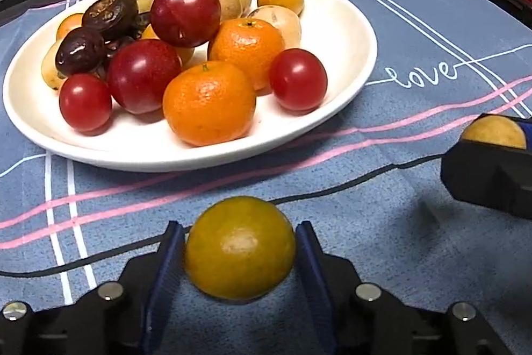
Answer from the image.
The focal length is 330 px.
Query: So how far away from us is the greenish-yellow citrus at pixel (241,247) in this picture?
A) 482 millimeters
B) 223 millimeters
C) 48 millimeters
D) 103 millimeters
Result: D) 103 millimeters
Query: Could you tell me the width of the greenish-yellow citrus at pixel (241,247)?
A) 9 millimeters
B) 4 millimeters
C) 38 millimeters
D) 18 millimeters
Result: C) 38 millimeters
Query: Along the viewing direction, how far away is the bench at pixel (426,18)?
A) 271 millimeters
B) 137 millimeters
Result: A) 271 millimeters
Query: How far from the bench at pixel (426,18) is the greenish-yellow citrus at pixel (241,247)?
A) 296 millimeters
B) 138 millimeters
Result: A) 296 millimeters
